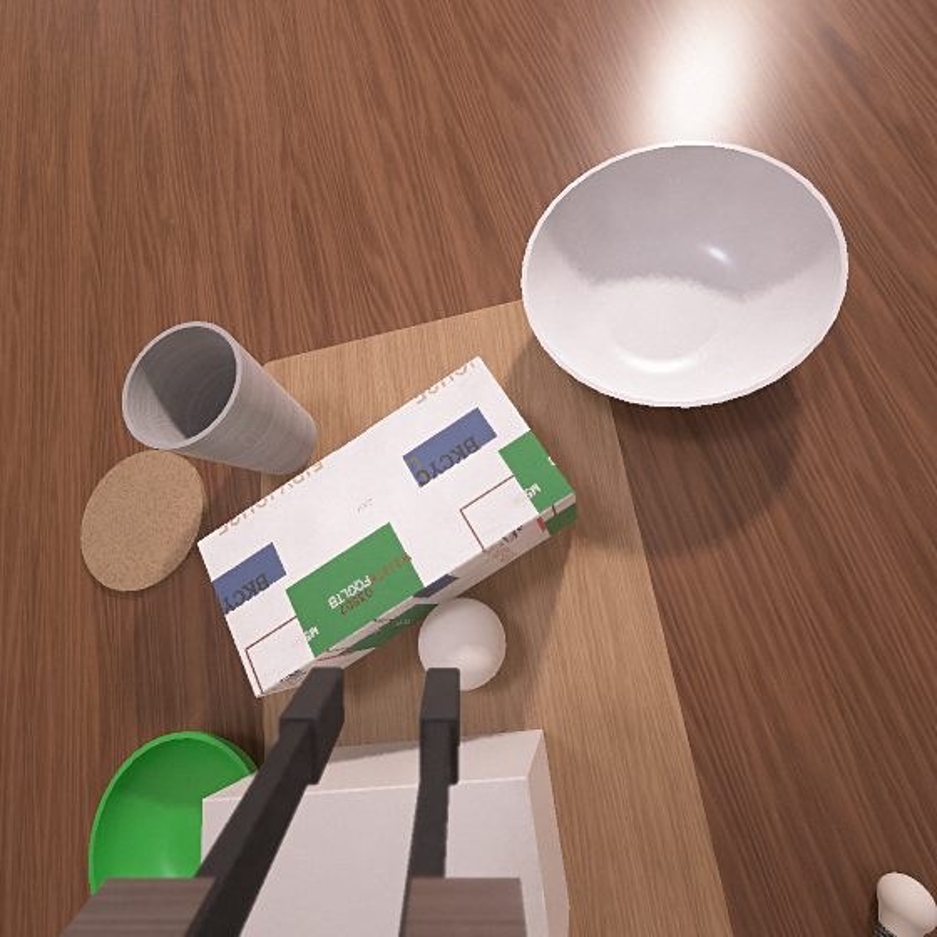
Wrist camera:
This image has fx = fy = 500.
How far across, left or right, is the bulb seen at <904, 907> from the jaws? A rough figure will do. 203 mm to the right
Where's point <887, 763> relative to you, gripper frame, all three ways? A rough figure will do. 219 mm to the right, 87 mm down and 98 mm forward
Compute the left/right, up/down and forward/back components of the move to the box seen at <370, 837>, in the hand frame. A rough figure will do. 18 mm to the left, 94 mm down and 64 mm forward
